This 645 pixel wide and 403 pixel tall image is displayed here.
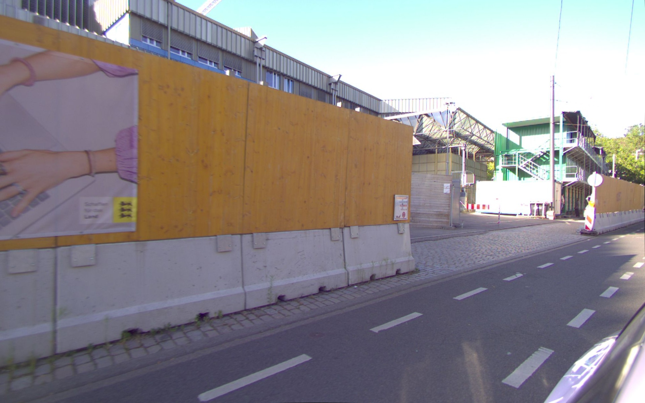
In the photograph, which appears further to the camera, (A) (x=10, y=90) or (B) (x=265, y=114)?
(B) (x=265, y=114)

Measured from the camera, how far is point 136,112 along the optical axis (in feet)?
12.0

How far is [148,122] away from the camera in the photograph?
376cm

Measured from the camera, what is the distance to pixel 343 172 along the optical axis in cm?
585

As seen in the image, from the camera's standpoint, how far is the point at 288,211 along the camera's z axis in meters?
5.12

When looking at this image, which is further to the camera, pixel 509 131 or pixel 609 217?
pixel 509 131

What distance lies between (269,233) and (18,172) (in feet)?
9.30

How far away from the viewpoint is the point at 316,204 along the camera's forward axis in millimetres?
5499

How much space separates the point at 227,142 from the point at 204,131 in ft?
1.11

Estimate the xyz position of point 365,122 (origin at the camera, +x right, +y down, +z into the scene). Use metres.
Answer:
(0.87, -1.33, 6.14)

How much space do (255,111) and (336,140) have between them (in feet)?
5.23

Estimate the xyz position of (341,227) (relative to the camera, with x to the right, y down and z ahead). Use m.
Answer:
(0.40, 0.50, 5.87)

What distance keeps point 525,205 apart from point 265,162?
2933 cm

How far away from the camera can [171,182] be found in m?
3.96

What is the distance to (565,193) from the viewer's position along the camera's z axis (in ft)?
95.5

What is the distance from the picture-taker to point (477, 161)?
140 ft

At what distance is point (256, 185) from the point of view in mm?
4726

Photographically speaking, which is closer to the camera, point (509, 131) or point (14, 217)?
point (14, 217)

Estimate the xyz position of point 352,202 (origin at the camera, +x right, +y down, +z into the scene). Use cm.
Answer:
(63, 7, 603)

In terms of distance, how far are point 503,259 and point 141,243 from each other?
8.53m

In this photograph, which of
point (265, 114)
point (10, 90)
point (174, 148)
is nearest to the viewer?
point (10, 90)

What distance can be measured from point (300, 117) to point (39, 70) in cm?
310

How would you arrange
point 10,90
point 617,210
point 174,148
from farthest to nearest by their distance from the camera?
point 617,210 > point 174,148 > point 10,90
